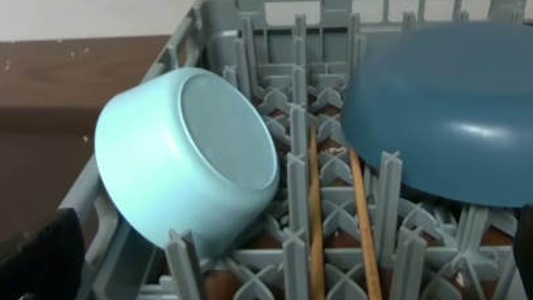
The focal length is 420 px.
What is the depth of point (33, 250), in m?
0.076
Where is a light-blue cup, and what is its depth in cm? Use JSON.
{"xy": [187, 160], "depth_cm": 21.6}
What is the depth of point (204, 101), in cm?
25.1
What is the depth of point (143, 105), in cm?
23.1
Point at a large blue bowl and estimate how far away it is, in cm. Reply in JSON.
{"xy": [502, 105], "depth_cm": 23.6}
